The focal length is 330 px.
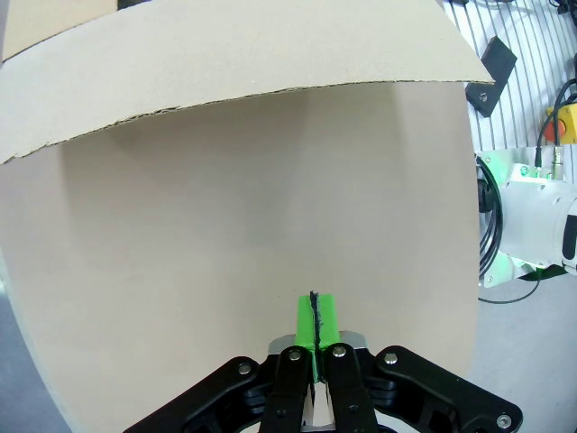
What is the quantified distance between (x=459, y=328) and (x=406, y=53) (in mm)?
343

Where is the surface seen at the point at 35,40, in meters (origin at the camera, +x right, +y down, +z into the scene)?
(-0.201, -0.145, 0.176)

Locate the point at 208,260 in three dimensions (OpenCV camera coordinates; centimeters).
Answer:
(-7.7, 4.0, 31.9)

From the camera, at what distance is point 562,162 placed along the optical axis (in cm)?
40.7

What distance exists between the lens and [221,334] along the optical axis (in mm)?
333

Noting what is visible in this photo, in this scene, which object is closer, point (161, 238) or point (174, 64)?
point (174, 64)

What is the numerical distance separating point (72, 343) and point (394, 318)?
0.390 m

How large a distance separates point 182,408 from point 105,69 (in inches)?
6.64

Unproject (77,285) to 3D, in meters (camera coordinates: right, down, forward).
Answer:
(-0.236, 0.074, 0.314)

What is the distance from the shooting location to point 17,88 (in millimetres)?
153

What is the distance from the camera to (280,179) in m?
0.311

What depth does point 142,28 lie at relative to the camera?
0.529ft

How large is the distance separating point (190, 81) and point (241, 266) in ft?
0.701

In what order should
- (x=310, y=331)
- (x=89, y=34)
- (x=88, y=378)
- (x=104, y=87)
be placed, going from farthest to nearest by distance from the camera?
(x=88, y=378) → (x=89, y=34) → (x=104, y=87) → (x=310, y=331)

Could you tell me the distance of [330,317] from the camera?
12.8 cm

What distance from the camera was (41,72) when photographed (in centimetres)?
15.6

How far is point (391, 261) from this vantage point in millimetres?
332

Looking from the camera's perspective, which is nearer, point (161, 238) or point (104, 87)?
point (104, 87)

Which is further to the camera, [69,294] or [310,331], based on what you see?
[69,294]

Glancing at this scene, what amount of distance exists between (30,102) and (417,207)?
0.349 meters

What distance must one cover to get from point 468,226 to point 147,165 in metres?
0.351

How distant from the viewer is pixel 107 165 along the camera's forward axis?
296 millimetres

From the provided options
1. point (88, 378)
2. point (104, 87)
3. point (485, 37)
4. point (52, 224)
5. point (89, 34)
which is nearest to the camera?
point (104, 87)
